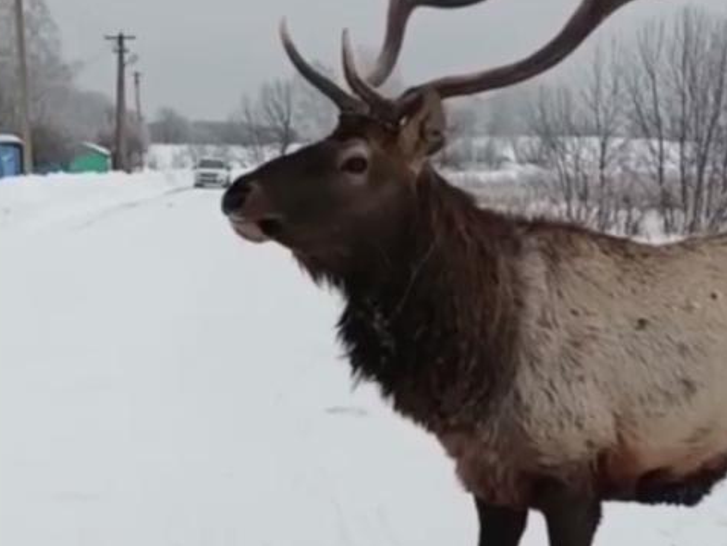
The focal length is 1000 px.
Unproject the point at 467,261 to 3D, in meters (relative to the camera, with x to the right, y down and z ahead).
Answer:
(0.35, -0.04, 3.32)

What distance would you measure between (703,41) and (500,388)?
7.84 ft

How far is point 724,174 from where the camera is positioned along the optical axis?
14.3 ft

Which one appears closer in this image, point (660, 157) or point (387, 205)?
point (387, 205)

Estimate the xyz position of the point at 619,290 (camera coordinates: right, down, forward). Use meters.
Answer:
(0.87, 0.06, 3.37)

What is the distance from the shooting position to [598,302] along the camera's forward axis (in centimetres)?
333

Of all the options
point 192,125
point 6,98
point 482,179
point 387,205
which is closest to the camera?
point 387,205

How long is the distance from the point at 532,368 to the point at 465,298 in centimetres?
32

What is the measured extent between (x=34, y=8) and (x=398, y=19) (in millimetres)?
18796

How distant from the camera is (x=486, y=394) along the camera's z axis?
3231mm

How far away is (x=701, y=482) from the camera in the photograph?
347cm

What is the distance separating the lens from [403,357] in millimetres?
3318

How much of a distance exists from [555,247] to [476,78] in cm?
67

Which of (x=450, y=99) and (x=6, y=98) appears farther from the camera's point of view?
(x=6, y=98)

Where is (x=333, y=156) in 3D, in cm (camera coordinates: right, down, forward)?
(-9, -36, 308)

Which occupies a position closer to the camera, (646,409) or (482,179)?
(646,409)

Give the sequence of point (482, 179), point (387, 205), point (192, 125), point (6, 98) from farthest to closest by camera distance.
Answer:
point (6, 98) → point (192, 125) → point (482, 179) → point (387, 205)

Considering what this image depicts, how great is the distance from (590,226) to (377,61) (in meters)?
1.08

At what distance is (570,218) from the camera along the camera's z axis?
13.0ft

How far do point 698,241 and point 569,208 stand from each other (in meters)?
0.79

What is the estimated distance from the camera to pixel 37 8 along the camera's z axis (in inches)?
761

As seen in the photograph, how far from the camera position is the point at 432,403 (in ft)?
10.8

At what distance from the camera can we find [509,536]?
3.58m
